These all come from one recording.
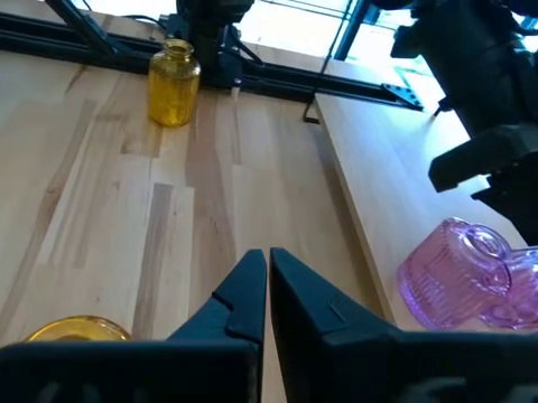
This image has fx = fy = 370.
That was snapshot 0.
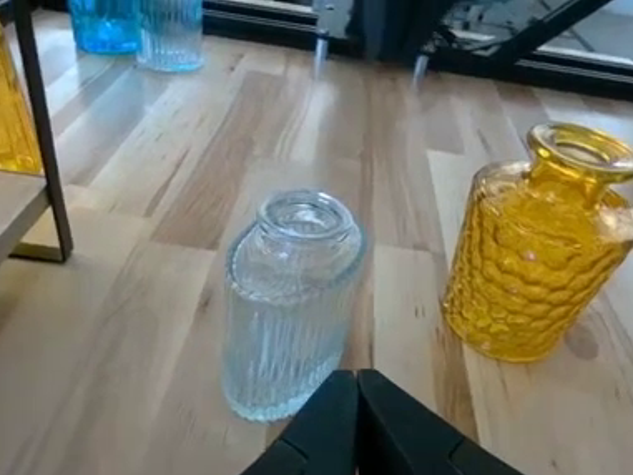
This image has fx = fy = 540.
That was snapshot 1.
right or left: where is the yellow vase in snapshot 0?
Left
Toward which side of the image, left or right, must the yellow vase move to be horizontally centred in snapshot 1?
Left
